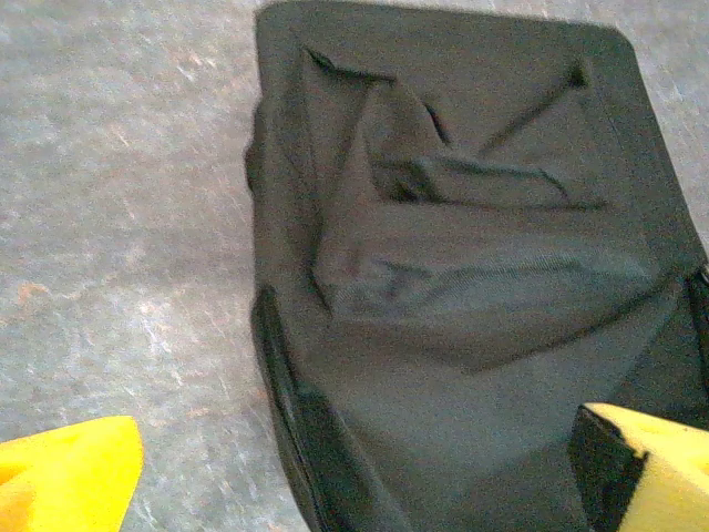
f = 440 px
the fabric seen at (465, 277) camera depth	23.5cm.
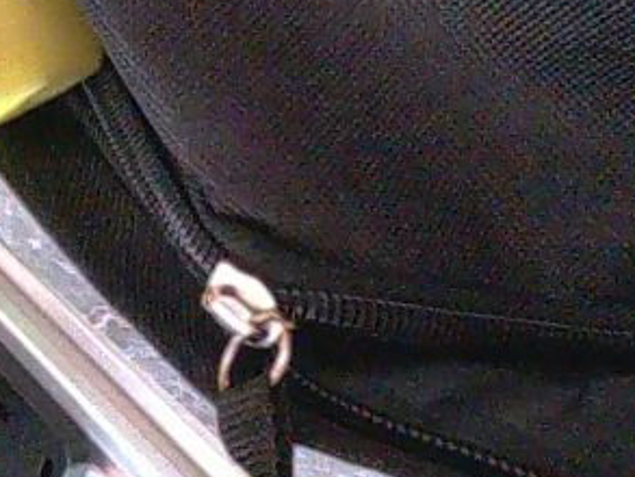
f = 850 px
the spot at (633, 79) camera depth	11.0cm.
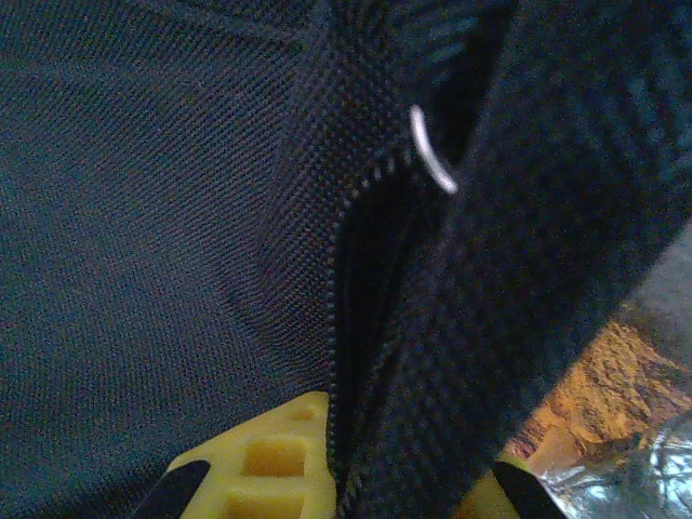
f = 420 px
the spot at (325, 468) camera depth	6.3cm.
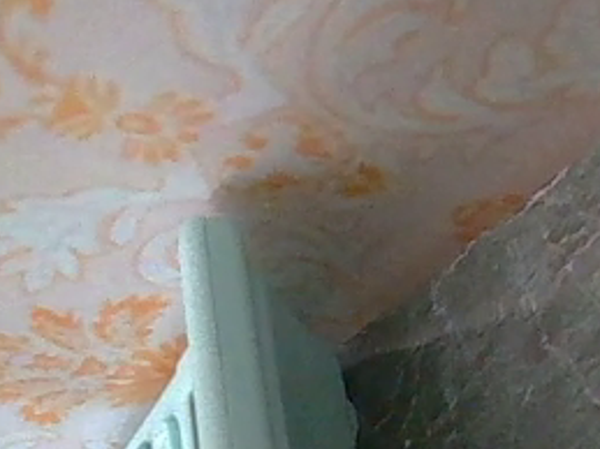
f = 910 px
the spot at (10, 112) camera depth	11.0cm.
